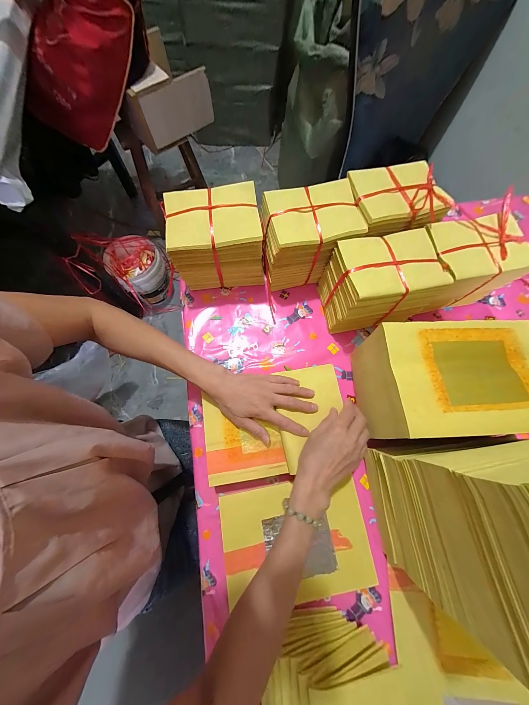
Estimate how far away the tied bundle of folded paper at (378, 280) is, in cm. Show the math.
Opposite edges: (319, 300), (450, 273)
Real span: about 25.6 cm
Span in pixels = sqrt((450 - 319)^2 + (300 - 273)^2) = 134 px
Focal length: about 240 px
Distance from the camera = focal length * real span / span in pixels = 240 * 25.6 / 134 = 45.9 cm
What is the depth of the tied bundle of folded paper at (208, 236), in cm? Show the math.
Opposite edges: (215, 187), (214, 288)
Real span: about 20.2 cm
Span in pixels = sqrt((215 - 214)^2 + (288 - 187)^2) = 101 px
Distance from the camera = focal length * real span / span in pixels = 240 * 20.2 / 101 = 48.0 cm
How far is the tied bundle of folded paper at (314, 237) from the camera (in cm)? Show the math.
Opposite edges: (264, 242), (367, 225)
Real span: about 21.3 cm
Span in pixels = sqrt((367 - 264)^2 + (242 - 225)^2) = 104 px
Distance from the camera = focal length * real span / span in pixels = 240 * 21.3 / 104 = 49.2 cm
